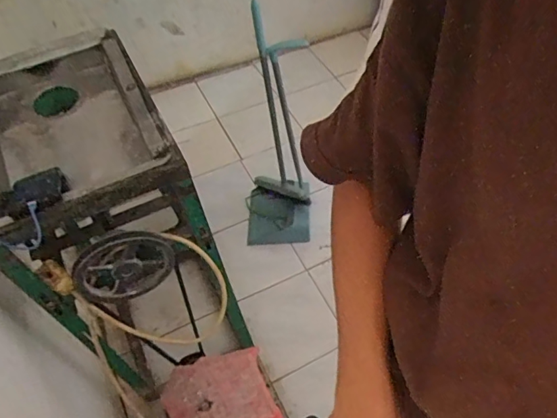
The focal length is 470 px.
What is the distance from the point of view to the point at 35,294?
0.855m

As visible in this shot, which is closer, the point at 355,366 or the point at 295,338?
the point at 355,366

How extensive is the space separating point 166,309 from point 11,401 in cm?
69.3

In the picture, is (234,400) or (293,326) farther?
(293,326)

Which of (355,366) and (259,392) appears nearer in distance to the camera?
(355,366)

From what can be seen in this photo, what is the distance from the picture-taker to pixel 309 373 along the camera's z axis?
4.548 ft

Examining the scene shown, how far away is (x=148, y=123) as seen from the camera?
876 millimetres

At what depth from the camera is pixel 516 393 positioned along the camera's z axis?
30.2cm

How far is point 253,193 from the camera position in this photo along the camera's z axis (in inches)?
70.10

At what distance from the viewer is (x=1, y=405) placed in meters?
0.765

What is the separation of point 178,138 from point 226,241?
1.902 ft

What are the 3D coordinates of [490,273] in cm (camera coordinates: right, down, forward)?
(14.9, 4.5, 31.4)

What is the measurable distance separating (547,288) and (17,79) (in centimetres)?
100.7

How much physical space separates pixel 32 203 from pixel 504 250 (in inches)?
26.52

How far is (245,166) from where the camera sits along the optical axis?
6.237 feet

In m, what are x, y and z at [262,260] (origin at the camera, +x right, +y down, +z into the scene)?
(-0.052, 0.180, 1.620)

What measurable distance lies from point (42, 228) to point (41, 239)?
22 mm

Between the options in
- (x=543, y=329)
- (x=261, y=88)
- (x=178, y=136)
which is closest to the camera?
(x=543, y=329)

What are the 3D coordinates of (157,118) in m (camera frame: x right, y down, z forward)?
(-0.207, -0.156, 0.859)

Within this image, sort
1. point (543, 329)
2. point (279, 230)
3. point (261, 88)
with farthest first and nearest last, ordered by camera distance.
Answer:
point (261, 88) → point (279, 230) → point (543, 329)

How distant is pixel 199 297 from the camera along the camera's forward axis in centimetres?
152.4

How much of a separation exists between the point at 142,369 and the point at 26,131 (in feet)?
2.370

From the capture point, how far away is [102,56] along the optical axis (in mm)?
1003
